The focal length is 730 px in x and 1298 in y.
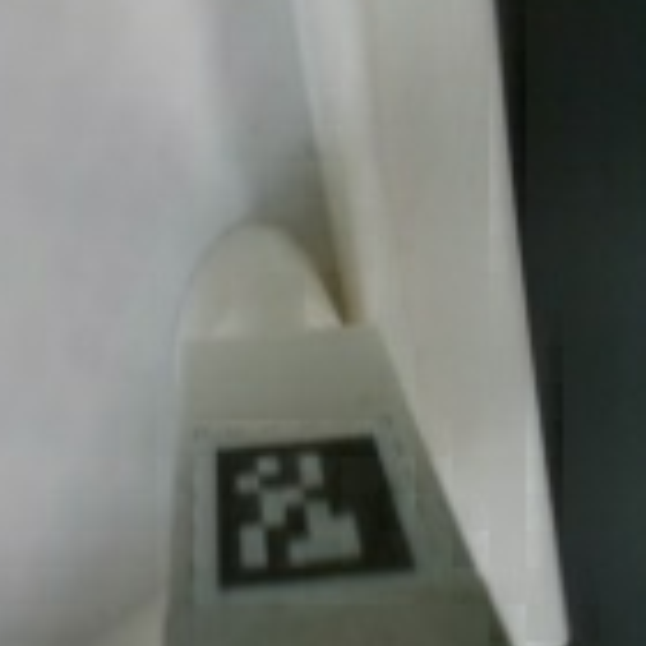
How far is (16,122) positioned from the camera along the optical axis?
0.432 ft

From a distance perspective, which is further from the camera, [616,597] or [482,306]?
[616,597]

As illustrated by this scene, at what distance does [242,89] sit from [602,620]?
4.52 inches

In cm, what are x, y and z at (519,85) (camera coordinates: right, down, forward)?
(4.0, -2.7, 15.5)

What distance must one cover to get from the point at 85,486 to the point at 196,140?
0.046 m

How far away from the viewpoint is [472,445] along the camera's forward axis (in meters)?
0.136

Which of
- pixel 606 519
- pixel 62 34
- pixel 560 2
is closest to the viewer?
pixel 62 34

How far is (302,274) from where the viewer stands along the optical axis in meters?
0.141

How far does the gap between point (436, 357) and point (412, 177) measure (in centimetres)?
1.9

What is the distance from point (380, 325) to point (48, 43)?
6.7 centimetres

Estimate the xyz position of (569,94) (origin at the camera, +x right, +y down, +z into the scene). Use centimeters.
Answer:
(5.1, -2.7, 15.8)

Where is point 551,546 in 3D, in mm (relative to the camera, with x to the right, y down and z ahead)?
(44, 25, 145)

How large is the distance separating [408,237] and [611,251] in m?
0.063

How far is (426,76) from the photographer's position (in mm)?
123

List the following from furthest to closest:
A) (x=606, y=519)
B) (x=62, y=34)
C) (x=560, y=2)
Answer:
(x=606, y=519) > (x=560, y=2) > (x=62, y=34)

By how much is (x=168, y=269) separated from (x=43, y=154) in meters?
0.026

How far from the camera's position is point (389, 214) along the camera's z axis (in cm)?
12.5

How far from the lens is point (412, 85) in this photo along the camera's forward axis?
123mm

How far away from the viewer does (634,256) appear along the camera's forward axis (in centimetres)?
16.8

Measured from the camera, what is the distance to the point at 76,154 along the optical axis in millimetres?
135

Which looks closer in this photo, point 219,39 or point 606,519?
point 219,39

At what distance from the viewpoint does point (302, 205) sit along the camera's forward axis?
14.7 centimetres

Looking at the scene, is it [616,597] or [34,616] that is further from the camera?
[616,597]
